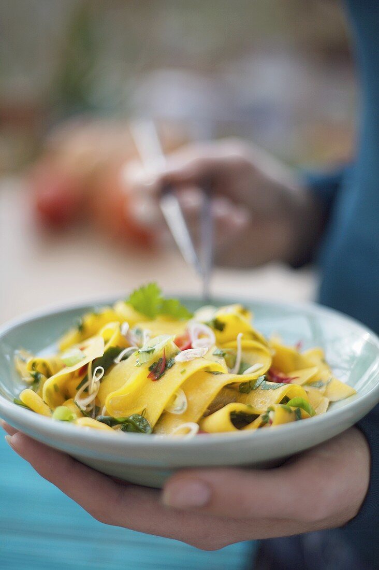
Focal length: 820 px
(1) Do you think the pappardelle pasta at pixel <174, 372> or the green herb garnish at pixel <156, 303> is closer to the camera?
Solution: pappardelle pasta
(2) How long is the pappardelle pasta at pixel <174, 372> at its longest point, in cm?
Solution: 17.6
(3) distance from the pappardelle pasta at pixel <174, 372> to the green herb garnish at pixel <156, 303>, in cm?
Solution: 9.9
